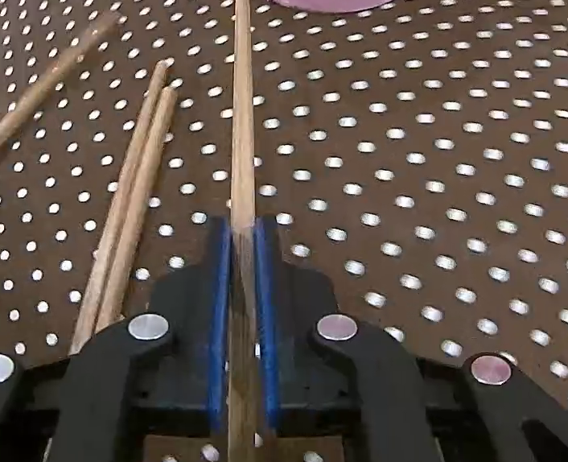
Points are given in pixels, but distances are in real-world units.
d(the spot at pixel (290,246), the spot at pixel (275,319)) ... 6.2 centimetres
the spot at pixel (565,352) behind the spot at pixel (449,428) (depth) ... 5.2 centimetres
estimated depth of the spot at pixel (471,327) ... 13.5 centimetres
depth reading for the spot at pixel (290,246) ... 15.1 centimetres
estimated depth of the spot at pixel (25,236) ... 15.9 centimetres
